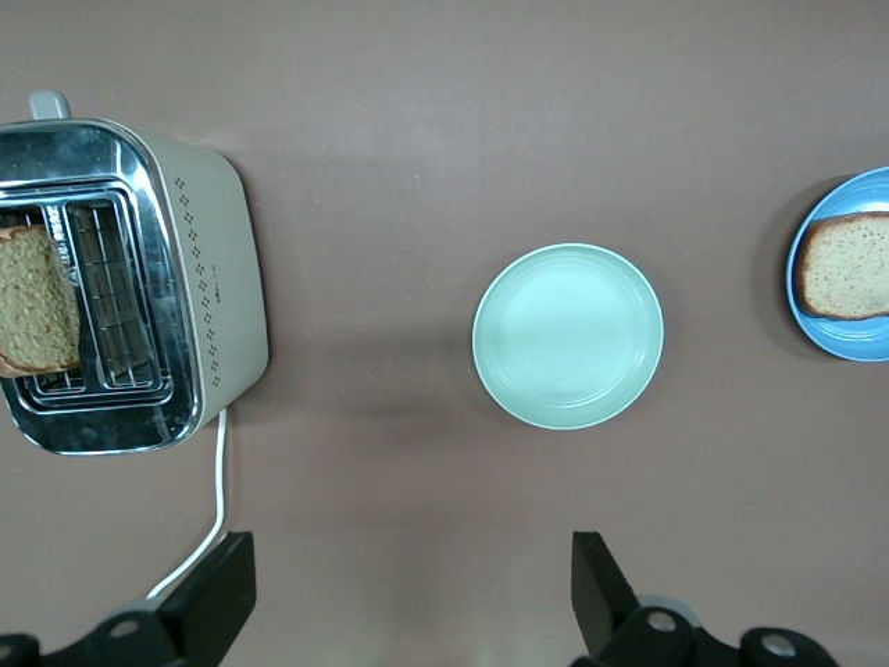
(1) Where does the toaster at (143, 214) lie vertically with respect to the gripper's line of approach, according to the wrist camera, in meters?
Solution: 0.131 meters up
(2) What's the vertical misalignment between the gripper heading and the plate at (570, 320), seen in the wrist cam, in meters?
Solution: 0.047 meters up
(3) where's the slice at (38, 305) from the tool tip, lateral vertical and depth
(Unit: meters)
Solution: 0.290 meters left, then 0.068 meters up, then 0.231 meters forward
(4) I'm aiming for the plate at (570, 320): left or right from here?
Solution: right
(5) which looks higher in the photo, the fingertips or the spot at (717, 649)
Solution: the fingertips
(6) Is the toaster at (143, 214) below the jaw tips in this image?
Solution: no
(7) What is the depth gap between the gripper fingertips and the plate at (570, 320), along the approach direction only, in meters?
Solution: around 0.415 meters
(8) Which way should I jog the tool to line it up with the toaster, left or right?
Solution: left
